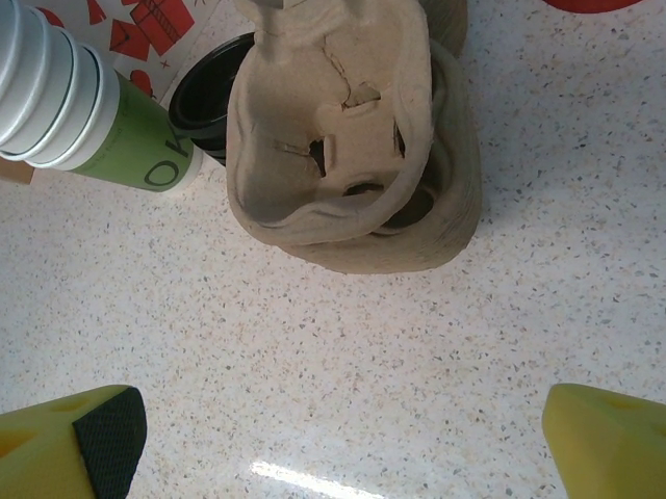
1. How far does the surface at [270, 187] lie from the point of view of this shot? Measure in centimetres. Roughly is fine.
19
2. Give the pixel coordinates of the table.
[312, 416]
3. distance the surface at [409, 254] and the surface at [544, 399]
Measure in centimetres. Roughly is fine.
12
